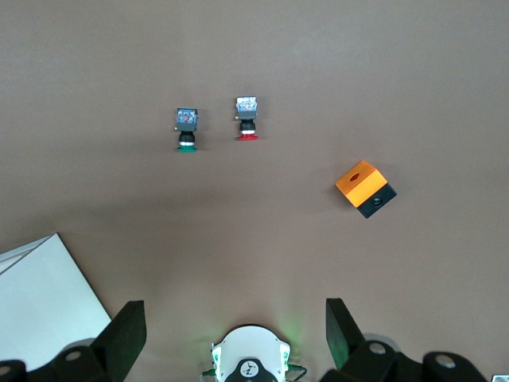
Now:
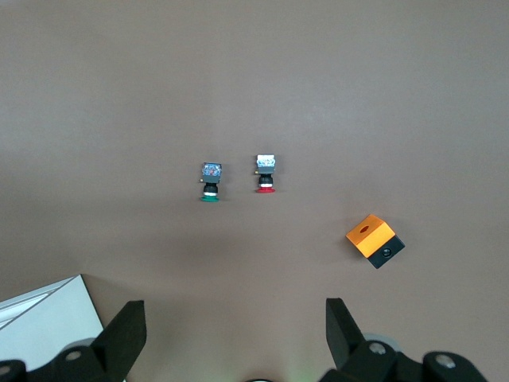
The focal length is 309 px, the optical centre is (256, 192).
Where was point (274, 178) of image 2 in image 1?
[257, 124]
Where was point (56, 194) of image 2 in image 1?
[16, 149]
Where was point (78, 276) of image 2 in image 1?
[54, 235]
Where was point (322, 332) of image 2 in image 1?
[310, 279]
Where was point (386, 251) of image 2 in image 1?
[376, 200]
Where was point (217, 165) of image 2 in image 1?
[192, 111]
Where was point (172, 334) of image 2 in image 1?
[160, 287]
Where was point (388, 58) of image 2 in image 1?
out of view
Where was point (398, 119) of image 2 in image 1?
[396, 51]
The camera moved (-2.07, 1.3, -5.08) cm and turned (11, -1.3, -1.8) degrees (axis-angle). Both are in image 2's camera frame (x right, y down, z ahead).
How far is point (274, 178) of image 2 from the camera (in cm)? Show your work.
Match in image 1: (257, 124)
Lens distortion: small
Corrected for the turn = (257, 124) rotated by (-11, 1.3, 1.8) degrees = (265, 185)
Shift in x = 265 − 274 = -9 px, too small to triangulate
Depth ≈ 64.8 cm
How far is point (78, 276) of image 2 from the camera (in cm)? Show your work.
Match in image 1: (54, 235)
Lens distortion: small
Corrected for the turn = (54, 235) rotated by (-11, 1.3, 1.8) degrees = (53, 290)
Shift in x = 53 − 78 = -25 px
Pixels from centre = 53 − 256 = -203 px
Depth = (focal length × move right − pixels from centre × move ahead) / shift = (309 × (-2.07) − (-203) × (-5.08)) / (-25) = (-639.63 − 1031.24) / (-25) = -1670.87 / (-25) = 66.8 cm
